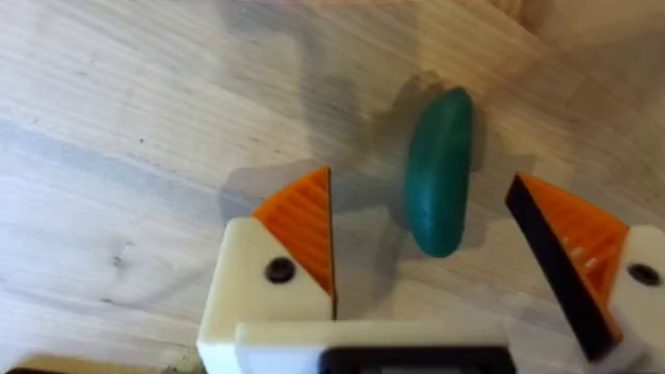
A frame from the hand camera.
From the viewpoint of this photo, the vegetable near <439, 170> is 185 mm away.
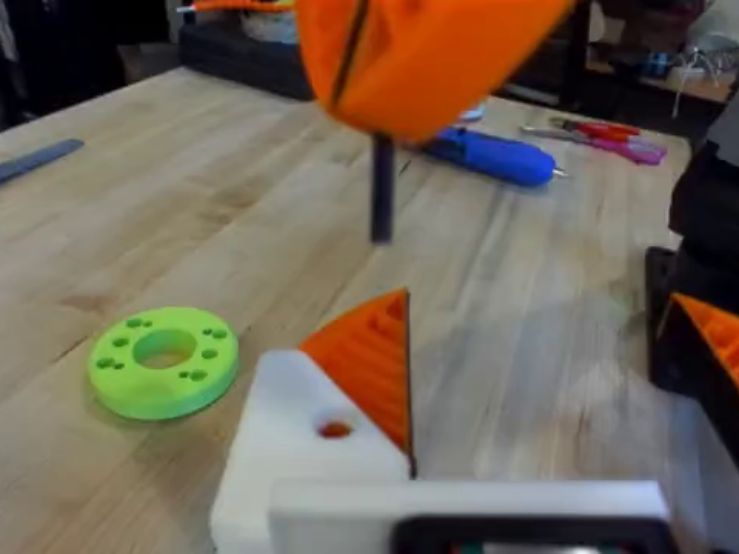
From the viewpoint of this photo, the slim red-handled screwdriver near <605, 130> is 798 mm away.
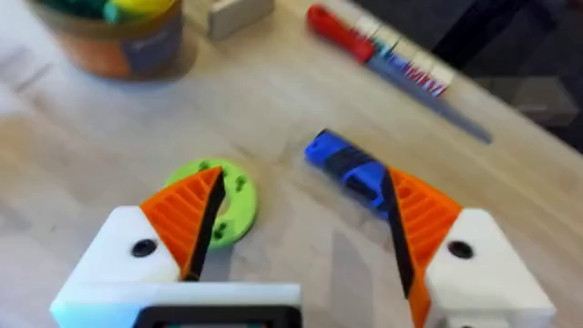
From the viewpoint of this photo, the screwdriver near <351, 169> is 343 mm away.
